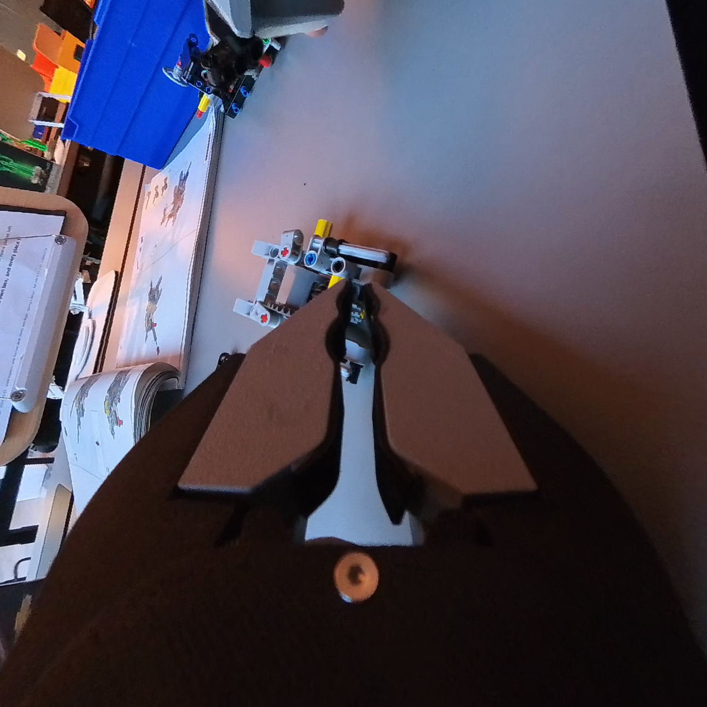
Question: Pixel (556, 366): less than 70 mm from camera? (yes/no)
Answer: no

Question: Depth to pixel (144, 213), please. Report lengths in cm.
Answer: It's 45.7 cm away.

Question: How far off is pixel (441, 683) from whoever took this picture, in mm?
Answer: The depth is 45 mm.

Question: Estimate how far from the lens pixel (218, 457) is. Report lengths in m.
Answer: About 0.073 m.

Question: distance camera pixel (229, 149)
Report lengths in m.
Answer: Approximately 0.315 m.

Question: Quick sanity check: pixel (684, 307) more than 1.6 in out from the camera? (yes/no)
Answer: yes

